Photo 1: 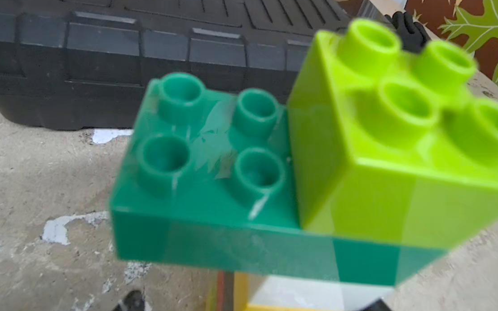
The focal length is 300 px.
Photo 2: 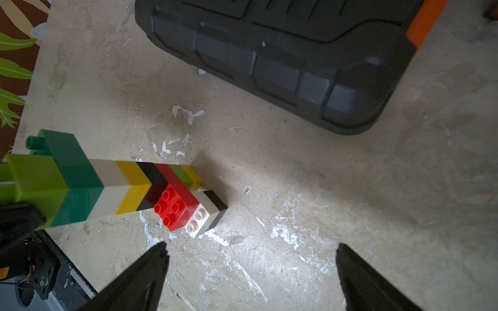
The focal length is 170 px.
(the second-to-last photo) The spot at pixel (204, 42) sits 18.7 centimeters from the camera.
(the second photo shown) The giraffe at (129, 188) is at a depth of 14.0 centimeters.
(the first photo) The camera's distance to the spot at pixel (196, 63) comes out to 18.5 centimeters.
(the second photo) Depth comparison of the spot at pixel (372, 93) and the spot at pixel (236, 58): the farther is the spot at pixel (236, 58).
